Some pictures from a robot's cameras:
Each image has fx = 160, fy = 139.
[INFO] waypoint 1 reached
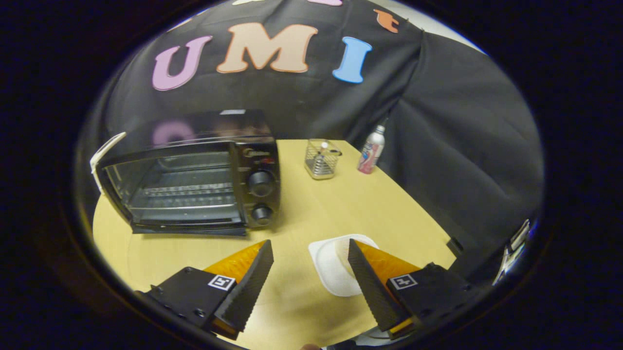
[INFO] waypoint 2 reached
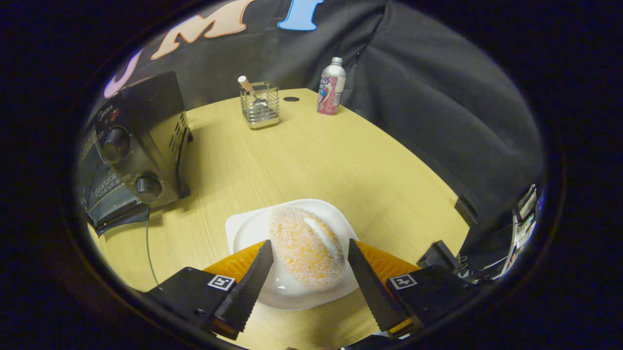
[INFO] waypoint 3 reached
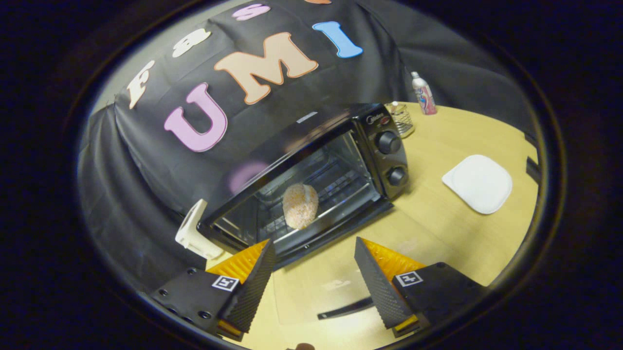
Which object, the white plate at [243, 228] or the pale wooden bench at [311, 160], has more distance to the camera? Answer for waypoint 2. the pale wooden bench
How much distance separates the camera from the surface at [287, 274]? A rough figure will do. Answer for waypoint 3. around 0.24 metres
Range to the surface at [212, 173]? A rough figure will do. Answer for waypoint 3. around 0.65 metres
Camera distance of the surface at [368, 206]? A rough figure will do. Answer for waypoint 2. around 0.23 metres
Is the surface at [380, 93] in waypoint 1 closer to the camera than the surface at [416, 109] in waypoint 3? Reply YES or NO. NO
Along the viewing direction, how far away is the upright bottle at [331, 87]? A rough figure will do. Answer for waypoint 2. around 0.34 metres
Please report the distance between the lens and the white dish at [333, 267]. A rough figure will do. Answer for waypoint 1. around 0.24 metres
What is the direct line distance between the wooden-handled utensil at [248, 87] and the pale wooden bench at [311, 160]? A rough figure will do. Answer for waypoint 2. around 0.20 metres
